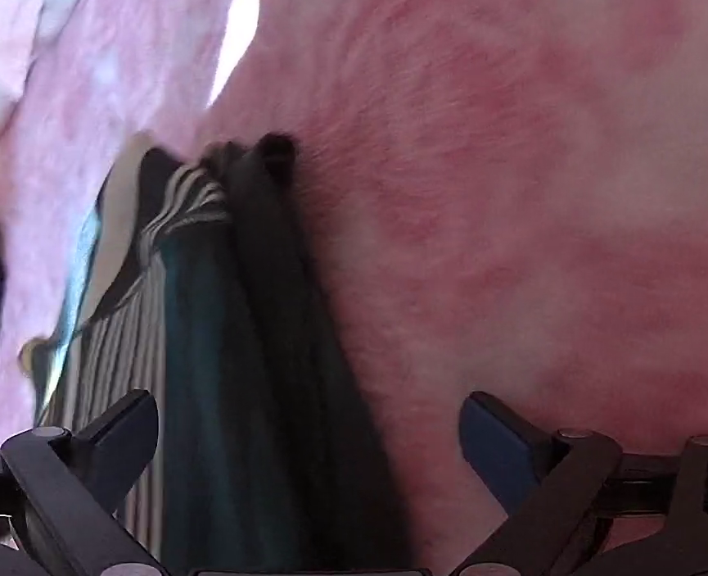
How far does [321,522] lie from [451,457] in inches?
1.73

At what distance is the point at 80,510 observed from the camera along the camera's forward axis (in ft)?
0.226

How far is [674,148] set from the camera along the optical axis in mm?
113

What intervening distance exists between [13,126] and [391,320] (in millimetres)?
953

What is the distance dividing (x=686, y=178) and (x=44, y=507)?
0.416 ft

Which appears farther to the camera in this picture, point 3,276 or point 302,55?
point 3,276

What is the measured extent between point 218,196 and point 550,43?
5.27 inches

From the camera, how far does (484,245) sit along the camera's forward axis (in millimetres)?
156

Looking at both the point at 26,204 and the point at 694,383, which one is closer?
the point at 694,383

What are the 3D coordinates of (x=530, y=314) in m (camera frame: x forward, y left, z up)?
(0.144, -0.043, -0.007)

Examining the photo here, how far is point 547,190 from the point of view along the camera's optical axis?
14.0 centimetres

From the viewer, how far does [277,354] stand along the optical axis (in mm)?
191

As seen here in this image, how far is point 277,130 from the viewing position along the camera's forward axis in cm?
24.2

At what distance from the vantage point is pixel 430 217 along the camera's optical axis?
0.565 ft

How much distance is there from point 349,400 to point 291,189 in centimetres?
8.6

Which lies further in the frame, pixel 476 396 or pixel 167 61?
pixel 167 61

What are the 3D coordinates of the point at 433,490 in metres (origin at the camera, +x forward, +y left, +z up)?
(0.164, -0.023, -0.057)

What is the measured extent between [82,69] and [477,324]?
51.8 cm

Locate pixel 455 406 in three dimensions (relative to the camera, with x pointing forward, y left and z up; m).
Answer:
(0.161, -0.027, -0.032)

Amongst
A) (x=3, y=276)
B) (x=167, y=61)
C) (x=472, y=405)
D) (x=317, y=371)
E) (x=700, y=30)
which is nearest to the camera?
(x=700, y=30)

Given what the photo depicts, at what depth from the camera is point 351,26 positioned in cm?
20.5

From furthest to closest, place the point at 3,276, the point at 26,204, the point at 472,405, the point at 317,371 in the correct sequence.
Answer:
the point at 3,276
the point at 26,204
the point at 317,371
the point at 472,405

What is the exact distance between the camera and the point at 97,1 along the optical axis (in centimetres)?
49.6
